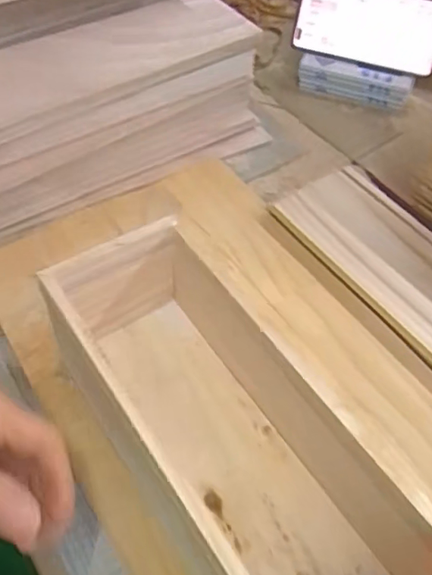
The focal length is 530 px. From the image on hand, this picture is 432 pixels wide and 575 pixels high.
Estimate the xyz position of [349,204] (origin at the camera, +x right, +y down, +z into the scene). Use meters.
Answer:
(0.122, -0.077, 0.492)

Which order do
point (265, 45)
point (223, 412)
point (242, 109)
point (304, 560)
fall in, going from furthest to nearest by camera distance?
point (265, 45) > point (242, 109) > point (223, 412) > point (304, 560)

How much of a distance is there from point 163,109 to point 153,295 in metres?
0.195

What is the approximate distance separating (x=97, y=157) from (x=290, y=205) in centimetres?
18.0

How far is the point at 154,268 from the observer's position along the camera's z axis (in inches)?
14.78

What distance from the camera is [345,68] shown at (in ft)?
2.020

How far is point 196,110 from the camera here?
20.57 inches

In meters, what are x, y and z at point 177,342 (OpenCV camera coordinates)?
(-0.028, 0.041, 0.396)

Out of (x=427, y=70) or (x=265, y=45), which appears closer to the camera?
(x=427, y=70)

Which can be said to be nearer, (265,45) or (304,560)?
(304,560)

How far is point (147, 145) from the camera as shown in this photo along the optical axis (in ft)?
1.679

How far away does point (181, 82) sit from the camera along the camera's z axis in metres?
0.484

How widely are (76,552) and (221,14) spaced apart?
0.474 meters

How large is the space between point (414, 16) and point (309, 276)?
32.0cm

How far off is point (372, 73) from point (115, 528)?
538mm

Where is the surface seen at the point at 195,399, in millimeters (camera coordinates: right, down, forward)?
(-14, 77, 368)

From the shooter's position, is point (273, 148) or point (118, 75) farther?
point (273, 148)

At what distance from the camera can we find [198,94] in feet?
1.671

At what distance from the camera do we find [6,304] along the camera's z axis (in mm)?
428

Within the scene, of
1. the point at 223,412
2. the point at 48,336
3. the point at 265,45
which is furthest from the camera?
the point at 265,45

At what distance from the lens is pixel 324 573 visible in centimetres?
30.9

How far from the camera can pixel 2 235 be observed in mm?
478

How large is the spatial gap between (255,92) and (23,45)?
274mm
